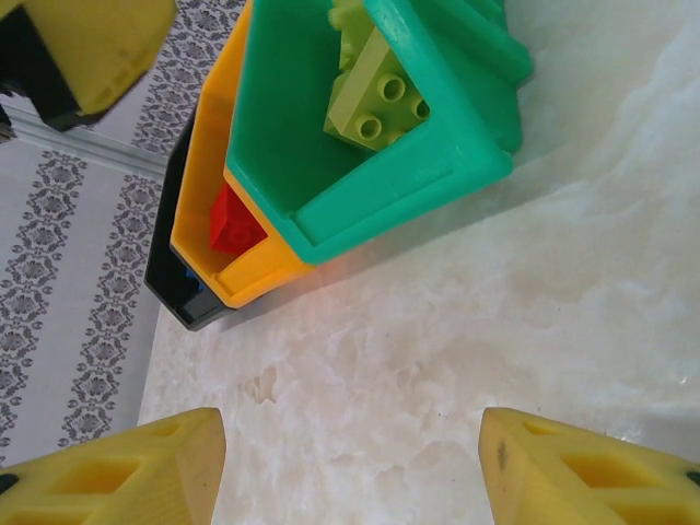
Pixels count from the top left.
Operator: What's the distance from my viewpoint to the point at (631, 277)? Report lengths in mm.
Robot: 121
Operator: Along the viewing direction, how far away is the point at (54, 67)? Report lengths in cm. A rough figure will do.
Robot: 18
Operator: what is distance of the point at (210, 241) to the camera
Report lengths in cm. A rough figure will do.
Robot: 29
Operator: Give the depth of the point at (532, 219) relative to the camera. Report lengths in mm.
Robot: 153
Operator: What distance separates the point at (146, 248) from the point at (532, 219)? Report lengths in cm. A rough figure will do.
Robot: 81
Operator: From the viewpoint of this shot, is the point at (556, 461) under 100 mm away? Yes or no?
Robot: Yes.
